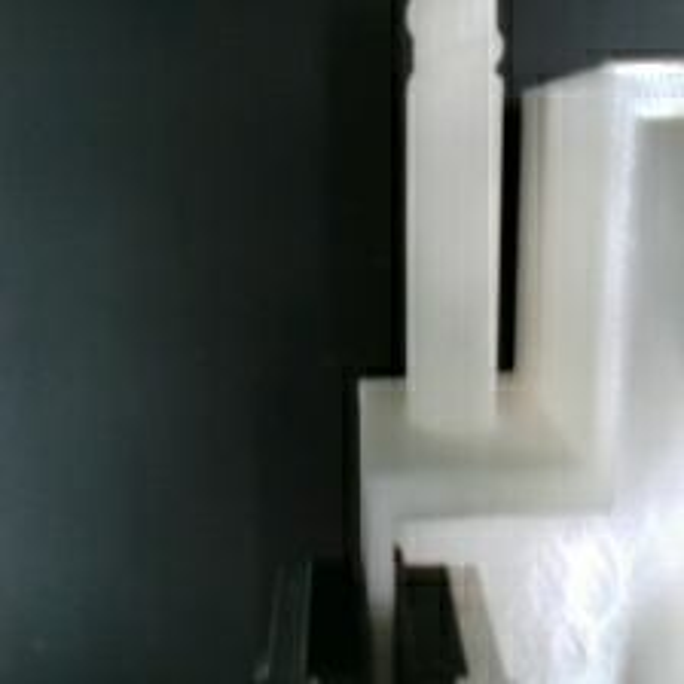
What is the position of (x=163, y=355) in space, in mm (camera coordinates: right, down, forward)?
(-39, 2, 102)

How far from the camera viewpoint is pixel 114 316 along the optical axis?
10.1 cm

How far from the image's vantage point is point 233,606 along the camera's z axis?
10.8cm

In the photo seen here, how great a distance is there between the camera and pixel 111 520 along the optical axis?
10.6 cm

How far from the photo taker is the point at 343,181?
9.7 centimetres

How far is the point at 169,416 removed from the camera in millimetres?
103

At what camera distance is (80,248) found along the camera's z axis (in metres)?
0.100

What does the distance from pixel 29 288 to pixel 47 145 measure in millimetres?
18

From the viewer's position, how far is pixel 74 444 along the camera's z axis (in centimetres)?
10.5

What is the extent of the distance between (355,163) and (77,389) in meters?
0.065

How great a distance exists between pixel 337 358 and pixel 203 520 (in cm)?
3.6

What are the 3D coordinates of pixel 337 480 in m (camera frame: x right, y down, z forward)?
(-0.002, 0.018, 0.105)

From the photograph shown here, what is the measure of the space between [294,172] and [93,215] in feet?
0.137

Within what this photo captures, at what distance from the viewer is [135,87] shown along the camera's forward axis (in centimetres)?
9.6

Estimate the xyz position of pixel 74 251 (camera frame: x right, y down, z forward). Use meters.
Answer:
(-0.056, -0.010, 0.100)

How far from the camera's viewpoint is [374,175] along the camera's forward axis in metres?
0.097

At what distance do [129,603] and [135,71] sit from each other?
2.54 inches
